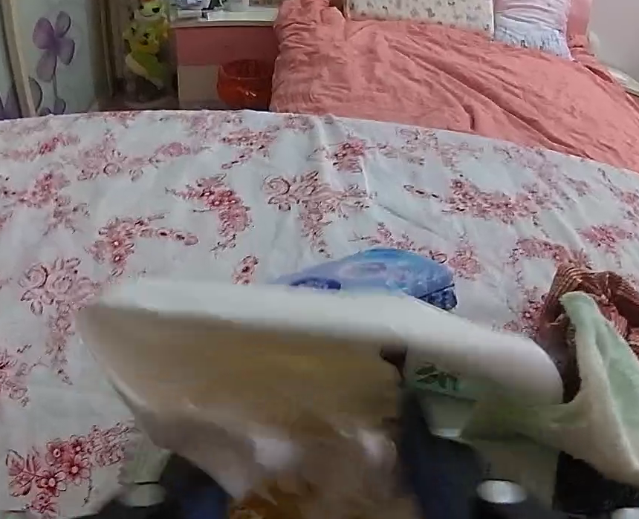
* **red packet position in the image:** no red packet in this image
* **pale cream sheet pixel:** (x=251, y=344)
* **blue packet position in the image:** (x=377, y=274)
